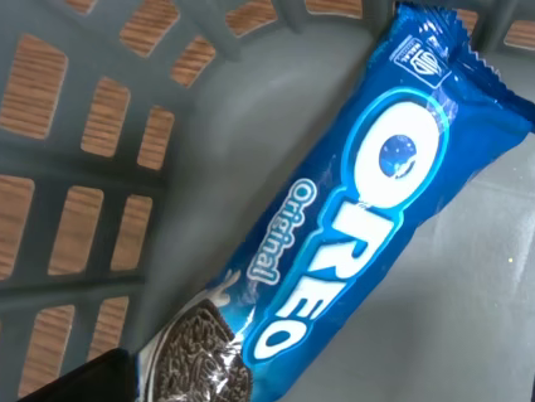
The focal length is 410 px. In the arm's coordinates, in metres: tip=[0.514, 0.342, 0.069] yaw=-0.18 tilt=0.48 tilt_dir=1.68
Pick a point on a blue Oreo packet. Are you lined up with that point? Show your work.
Blue Oreo packet: at (431, 120)
Going straight down, the gripper lands at: (338, 341)
Error right in the picture ≈ 0.024 m
Error up in the picture ≈ 0.061 m
Picture right, in the arm's axes = (cos(yaw), sin(yaw)) = (cos(-0.18), sin(-0.18)) = (0.984, -0.179)
Picture up, in the arm's axes = (-sin(yaw), cos(yaw)) = (0.179, 0.984)
Move = error right × picture right + error up × picture up = 0.024 × (0.984, -0.179) + 0.061 × (0.179, 0.984) = (0.035, 0.056) m
Target = tip + move = (0.514, 0.342) + (0.035, 0.056) = (0.549, 0.398) m
Length of the move = √(0.035² + 0.056²) = 0.066 m
Lined up (within 0.02 m)? 0.066 ≥ 0.02, so no
